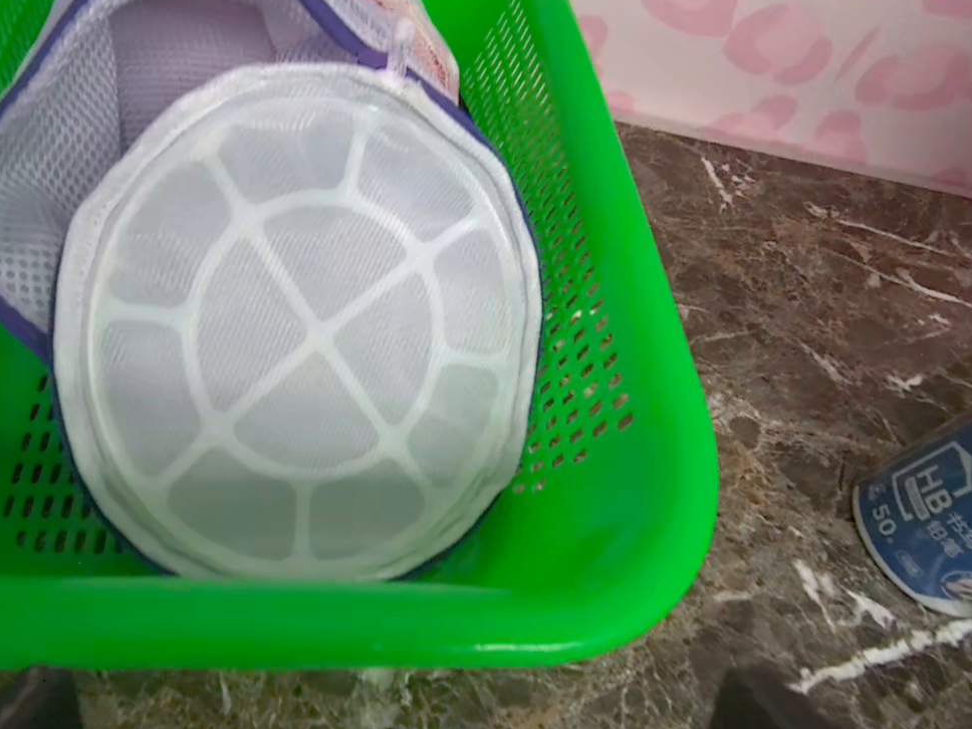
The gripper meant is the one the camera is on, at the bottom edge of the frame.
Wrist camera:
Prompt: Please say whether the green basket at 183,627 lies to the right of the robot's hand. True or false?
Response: False

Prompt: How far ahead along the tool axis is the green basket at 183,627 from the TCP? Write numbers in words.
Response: Four centimetres

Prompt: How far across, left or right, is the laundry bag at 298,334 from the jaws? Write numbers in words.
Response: Three centimetres to the left

